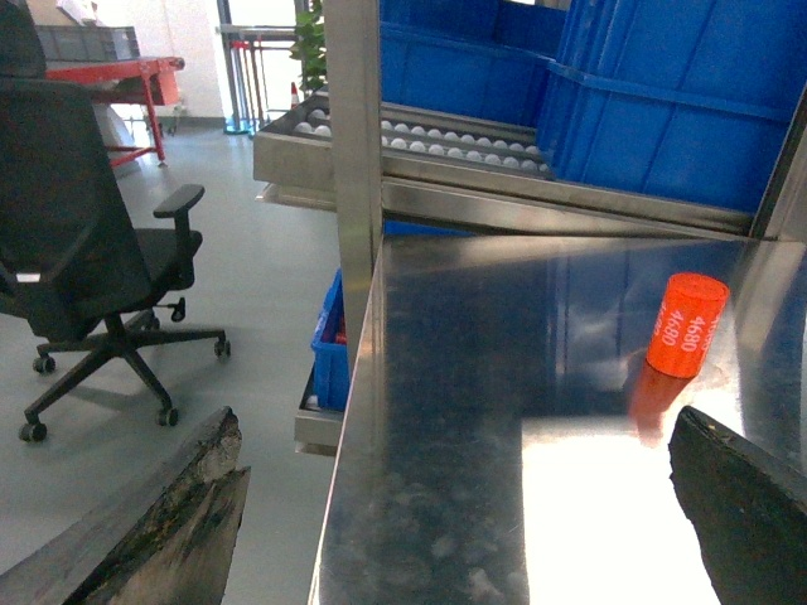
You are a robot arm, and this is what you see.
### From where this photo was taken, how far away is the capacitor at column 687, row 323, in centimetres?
43.1

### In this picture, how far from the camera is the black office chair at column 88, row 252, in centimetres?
130.5

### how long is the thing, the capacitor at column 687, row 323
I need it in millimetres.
95

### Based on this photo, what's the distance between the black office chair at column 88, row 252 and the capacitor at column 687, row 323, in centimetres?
139.3

